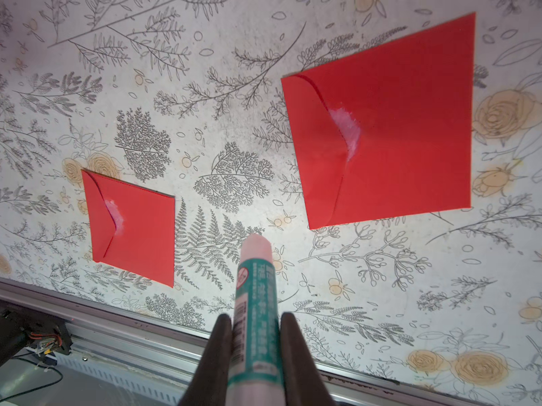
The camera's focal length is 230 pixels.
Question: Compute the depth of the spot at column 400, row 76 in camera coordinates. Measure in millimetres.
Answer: 146

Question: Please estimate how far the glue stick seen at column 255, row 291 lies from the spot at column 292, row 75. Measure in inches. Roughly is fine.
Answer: 5

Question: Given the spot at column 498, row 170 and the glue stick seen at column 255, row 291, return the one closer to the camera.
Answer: glue stick seen at column 255, row 291

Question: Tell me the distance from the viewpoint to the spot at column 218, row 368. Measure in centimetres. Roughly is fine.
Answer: 7

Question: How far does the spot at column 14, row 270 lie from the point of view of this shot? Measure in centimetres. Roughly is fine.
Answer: 28

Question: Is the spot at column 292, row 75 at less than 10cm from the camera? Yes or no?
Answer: no

